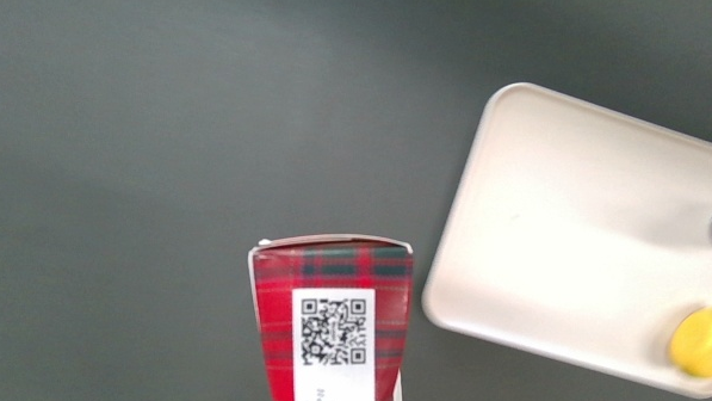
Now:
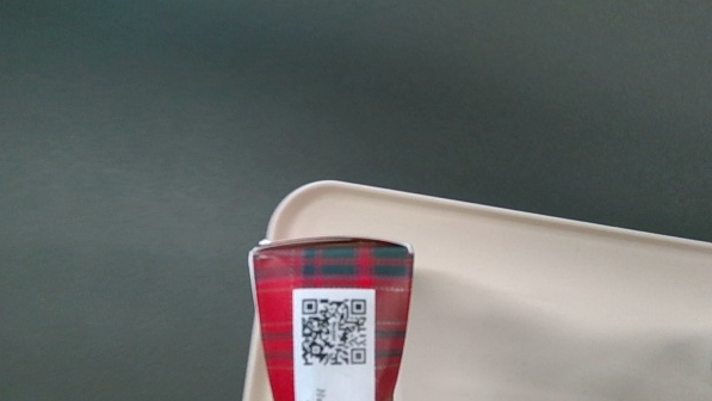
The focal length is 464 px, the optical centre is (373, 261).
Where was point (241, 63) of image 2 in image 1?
[481, 5]
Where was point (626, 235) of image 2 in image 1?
[680, 142]
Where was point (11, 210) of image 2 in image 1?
[338, 76]
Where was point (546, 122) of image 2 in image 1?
[650, 67]
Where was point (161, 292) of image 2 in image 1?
[414, 137]
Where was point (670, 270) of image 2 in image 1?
[700, 165]
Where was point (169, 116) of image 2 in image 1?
[435, 32]
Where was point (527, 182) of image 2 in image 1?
[631, 102]
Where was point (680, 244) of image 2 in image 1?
[709, 151]
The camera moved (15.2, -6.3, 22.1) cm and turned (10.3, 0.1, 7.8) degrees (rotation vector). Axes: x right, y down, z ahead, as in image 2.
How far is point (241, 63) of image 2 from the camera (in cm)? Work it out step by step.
Match in image 1: (481, 5)
Lens distortion: small
Without the rotation = (481, 5) rotated by (-10.3, -0.1, -7.8) degrees = (444, 94)
Disparity in x = 444 − 241 = 203 px
Pixels from centre = 444 − 373 = 71 px
Depth = (focal length × move right − pixels from centre × move ahead) ÷ disparity = (464 × 15.2 − 71 × 22.1) ÷ 203 = (7052.8 − 1569.1) ÷ 203 = 5483.7 ÷ 203 = 27.0 cm
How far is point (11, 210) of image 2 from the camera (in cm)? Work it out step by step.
Match in image 1: (338, 76)
Lens distortion: small
Without the rotation = (338, 76) rotated by (-10.3, -0.1, -7.8) degrees = (321, 173)
Disparity in x = 321 − 11 = 310 px
Pixels from centre = 321 − 373 = -52 px
Depth = (focal length × move right − pixels from centre × move ahead) ÷ disparity = (464 × 15.2 − (-52) × 22.1) ÷ 310 = (7052.8 − (-1149.2)) ÷ 310 = 8202 ÷ 310 = 26.5 cm
